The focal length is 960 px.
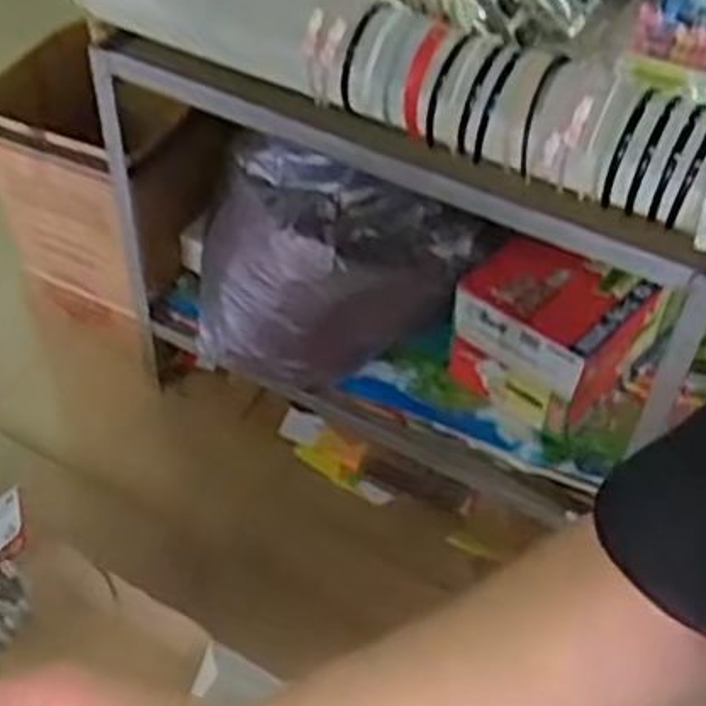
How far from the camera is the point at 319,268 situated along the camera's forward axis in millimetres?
1572

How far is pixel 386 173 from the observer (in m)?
1.311

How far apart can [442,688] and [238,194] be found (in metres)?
1.466

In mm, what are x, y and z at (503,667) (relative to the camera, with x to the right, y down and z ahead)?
(62, 129, 390)

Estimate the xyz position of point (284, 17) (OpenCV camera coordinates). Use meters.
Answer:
(-0.096, -0.466, 1.342)

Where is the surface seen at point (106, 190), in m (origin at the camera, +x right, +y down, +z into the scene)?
(-0.445, -0.292, 1.730)

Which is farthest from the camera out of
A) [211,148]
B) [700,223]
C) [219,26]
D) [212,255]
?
[212,255]

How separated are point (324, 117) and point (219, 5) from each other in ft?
0.688

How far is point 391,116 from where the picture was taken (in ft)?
4.194

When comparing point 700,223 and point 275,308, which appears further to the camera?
point 275,308

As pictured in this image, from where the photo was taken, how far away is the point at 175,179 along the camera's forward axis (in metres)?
1.728

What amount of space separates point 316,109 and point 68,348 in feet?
2.797

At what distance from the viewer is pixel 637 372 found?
1.786m

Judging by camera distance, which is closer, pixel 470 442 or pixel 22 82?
pixel 470 442

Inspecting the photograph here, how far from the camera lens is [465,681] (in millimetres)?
385

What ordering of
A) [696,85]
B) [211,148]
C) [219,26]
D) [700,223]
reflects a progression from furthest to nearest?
[211,148] > [696,85] > [219,26] > [700,223]

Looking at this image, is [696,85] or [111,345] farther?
[111,345]

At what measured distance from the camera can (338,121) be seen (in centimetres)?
132.8

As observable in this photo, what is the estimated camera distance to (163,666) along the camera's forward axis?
0.790 meters

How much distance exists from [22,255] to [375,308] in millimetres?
756

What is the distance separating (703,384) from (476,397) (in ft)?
1.394

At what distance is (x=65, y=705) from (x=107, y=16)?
1261 millimetres

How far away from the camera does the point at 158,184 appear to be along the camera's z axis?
1729 mm
